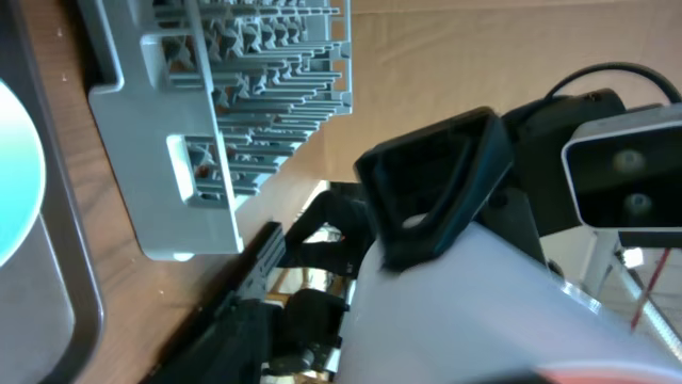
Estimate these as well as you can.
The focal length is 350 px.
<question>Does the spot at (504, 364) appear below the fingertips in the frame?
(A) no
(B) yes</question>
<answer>(B) yes</answer>
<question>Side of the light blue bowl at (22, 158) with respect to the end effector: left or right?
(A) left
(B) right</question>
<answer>(A) left</answer>
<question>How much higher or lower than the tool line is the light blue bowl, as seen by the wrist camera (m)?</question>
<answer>Up by 0.009 m.</answer>
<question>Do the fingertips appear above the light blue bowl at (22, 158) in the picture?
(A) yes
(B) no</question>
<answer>(B) no</answer>
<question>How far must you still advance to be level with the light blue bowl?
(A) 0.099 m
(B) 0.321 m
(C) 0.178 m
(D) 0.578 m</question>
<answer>(A) 0.099 m</answer>
